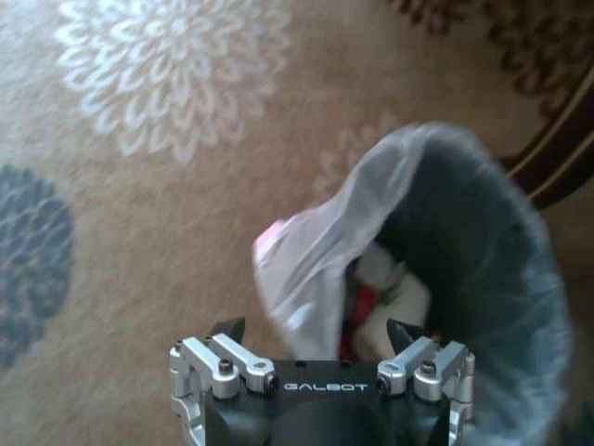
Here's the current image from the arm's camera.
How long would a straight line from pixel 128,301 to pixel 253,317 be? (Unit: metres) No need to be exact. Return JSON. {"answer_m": 0.25}
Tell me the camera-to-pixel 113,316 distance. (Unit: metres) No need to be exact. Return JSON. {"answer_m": 0.54}
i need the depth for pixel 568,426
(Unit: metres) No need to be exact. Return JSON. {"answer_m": 0.51}
